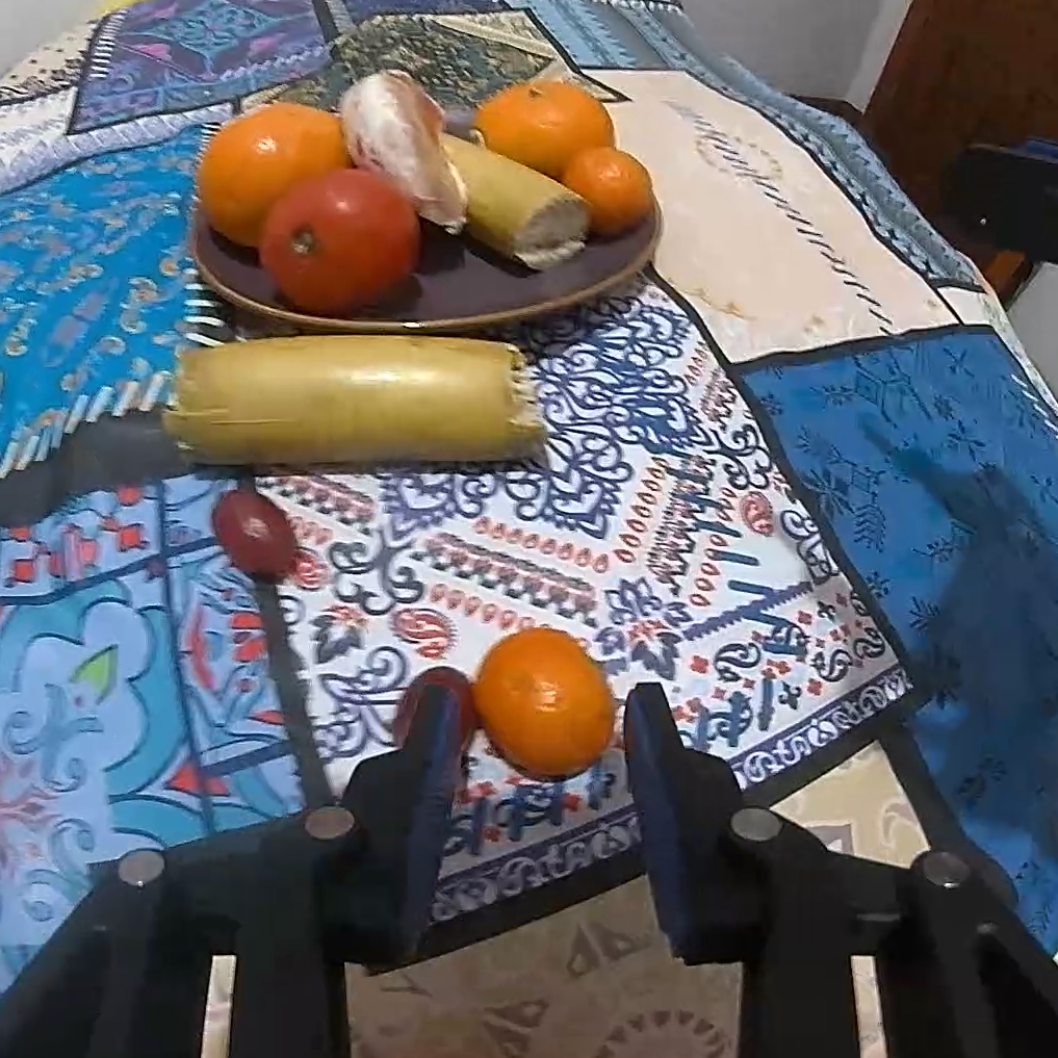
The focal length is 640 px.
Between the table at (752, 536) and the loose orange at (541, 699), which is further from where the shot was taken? table
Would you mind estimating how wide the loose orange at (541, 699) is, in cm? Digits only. 2.9
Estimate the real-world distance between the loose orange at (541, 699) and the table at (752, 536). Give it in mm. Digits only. 92
